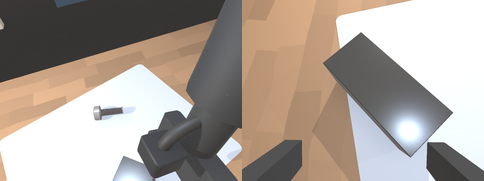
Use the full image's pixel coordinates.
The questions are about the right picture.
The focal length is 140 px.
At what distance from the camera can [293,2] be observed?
1.013 feet

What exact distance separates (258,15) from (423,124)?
39.7 cm

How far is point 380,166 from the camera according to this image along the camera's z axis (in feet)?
0.65

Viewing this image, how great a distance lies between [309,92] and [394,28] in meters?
0.20

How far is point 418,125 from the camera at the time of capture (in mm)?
146

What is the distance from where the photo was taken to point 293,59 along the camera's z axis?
0.27 m

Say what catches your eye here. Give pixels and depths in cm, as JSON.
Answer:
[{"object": "box", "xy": [387, 94], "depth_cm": 15.9}]

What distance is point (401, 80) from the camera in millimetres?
162

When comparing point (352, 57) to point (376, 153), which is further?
point (376, 153)

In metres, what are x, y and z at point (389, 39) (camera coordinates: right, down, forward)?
(0.050, -0.097, 0.260)

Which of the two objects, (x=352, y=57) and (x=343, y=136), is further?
(x=343, y=136)

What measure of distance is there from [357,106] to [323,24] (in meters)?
0.19

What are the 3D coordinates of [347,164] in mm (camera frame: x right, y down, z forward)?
(-24, 112, 205)

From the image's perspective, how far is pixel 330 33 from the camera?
276 millimetres

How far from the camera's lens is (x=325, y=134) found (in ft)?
0.72

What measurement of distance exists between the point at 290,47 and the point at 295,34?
0.099ft

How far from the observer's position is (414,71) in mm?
238

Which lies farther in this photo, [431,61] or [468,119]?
[431,61]
